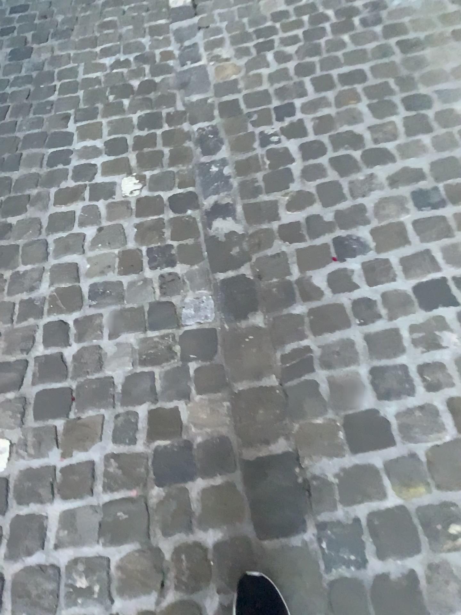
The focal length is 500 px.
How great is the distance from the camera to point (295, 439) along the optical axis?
1156 millimetres

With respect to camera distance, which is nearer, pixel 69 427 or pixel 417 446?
pixel 417 446

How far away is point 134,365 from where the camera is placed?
1316mm

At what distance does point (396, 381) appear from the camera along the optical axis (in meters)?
1.18

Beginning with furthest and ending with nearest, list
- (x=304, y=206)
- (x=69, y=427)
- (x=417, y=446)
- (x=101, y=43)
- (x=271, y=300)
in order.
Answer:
1. (x=101, y=43)
2. (x=304, y=206)
3. (x=271, y=300)
4. (x=69, y=427)
5. (x=417, y=446)

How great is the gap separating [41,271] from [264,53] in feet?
4.00

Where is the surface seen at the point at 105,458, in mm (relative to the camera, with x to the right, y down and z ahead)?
(-292, 371, 1188)

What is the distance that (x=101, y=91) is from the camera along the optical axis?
6.59 ft

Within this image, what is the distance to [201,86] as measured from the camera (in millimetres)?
1938

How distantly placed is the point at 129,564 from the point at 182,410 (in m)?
0.35

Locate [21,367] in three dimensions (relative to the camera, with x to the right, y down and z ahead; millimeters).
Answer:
(-559, 178, 1355)

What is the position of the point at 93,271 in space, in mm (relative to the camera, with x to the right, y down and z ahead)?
(-403, -89, 1498)

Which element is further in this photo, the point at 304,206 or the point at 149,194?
the point at 149,194

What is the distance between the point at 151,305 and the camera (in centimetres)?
141

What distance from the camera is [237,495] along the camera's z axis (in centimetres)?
111

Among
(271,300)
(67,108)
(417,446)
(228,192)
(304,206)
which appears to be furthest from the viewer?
(67,108)

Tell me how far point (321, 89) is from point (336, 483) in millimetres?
1349

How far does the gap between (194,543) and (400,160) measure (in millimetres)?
1204

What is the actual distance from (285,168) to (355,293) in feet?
1.70

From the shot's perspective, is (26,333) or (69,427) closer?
(69,427)

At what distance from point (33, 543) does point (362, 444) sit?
754 mm

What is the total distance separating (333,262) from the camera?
1.39 m

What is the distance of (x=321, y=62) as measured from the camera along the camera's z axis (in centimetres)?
187
